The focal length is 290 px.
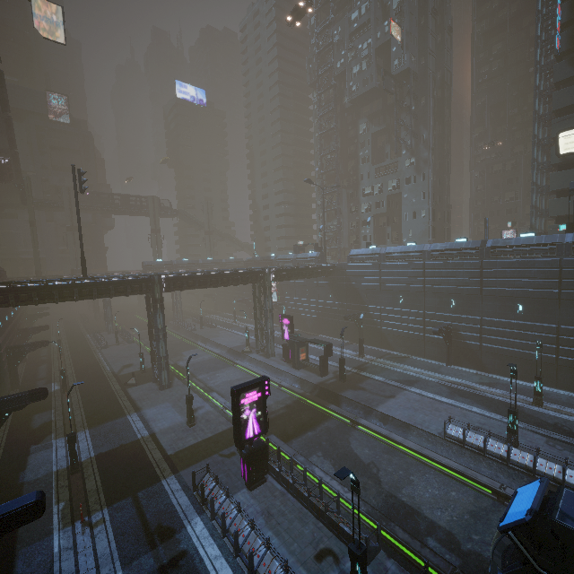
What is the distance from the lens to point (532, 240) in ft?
89.1

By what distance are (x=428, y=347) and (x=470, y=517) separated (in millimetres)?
21974

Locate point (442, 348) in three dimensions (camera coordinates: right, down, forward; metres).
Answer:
(18.37, 7.25, 33.88)

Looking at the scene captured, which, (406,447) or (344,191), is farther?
(344,191)

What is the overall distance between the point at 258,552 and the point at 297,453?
778cm

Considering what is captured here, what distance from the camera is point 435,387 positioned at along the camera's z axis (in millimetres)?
27828

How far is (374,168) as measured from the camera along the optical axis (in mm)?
54219

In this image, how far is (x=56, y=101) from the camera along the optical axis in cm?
7112

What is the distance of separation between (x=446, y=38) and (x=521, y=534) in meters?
66.5

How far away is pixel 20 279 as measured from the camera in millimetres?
47750

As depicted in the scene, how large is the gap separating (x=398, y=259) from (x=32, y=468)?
3963 centimetres

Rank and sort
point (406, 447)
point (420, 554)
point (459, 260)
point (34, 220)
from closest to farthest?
1. point (420, 554)
2. point (406, 447)
3. point (459, 260)
4. point (34, 220)

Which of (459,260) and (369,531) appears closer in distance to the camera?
(369,531)

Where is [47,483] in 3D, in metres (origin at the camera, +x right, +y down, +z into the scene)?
(-14.52, 11.92, 17.38)

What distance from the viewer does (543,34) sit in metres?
37.8

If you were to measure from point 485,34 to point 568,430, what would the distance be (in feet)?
255

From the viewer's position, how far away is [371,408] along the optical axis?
24.5 m

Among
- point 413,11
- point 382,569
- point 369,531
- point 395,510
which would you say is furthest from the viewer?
point 413,11

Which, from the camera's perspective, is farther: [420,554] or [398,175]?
[398,175]

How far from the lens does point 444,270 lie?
32781 millimetres

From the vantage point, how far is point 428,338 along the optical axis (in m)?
34.9

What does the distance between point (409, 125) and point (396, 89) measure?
695 cm

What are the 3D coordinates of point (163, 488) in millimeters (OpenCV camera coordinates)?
(-7137, 11653, 16609)
